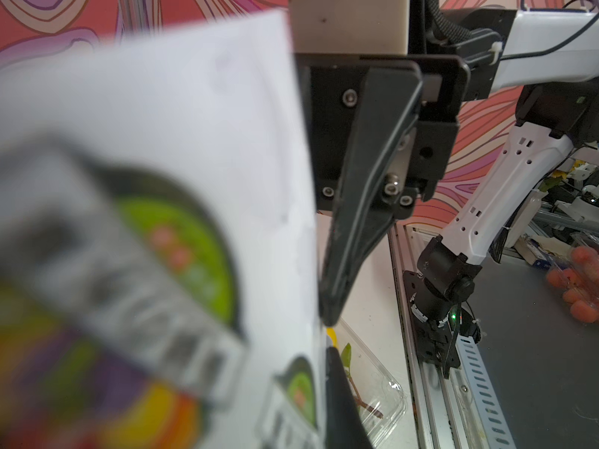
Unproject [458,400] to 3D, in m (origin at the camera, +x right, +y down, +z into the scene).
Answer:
(0.232, 0.240, 0.347)

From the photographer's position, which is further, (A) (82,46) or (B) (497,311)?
(A) (82,46)

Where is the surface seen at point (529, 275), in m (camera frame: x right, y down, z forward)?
(0.612, 0.126, 0.608)

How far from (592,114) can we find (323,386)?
412mm

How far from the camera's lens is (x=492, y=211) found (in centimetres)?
33.8

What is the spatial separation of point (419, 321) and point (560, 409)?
22.5 centimetres

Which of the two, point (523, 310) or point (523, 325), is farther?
point (523, 310)

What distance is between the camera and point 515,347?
42.8 centimetres

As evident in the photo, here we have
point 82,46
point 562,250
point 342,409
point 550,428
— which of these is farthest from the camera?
point 562,250

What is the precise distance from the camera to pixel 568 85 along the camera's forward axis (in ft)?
0.85

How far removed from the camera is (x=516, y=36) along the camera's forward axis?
197mm

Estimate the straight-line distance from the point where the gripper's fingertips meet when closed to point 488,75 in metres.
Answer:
0.24

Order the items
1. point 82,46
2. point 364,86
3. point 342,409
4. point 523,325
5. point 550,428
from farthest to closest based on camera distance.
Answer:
1. point 82,46
2. point 523,325
3. point 550,428
4. point 364,86
5. point 342,409

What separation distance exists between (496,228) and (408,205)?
31.8 centimetres

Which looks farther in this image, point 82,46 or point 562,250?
point 562,250

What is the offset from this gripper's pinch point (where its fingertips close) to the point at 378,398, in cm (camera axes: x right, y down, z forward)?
(8.4, 14.1, 19.3)

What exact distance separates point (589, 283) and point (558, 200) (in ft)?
2.52

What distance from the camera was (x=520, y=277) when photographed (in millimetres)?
599

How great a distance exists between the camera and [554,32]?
208mm

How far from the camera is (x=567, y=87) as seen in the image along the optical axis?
0.857 ft

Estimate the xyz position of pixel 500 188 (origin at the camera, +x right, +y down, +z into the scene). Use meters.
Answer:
(0.288, -0.049, 0.330)

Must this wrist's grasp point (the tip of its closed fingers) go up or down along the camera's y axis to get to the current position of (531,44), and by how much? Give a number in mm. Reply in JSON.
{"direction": "up", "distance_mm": 203}

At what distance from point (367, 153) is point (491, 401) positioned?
46.1 cm

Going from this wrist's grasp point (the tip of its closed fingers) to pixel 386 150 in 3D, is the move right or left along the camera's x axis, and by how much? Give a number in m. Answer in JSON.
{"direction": "right", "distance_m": 0.020}

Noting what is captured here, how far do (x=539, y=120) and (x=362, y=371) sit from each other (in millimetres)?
382

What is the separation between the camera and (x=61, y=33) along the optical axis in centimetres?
53.2

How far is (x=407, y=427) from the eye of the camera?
0.32 m
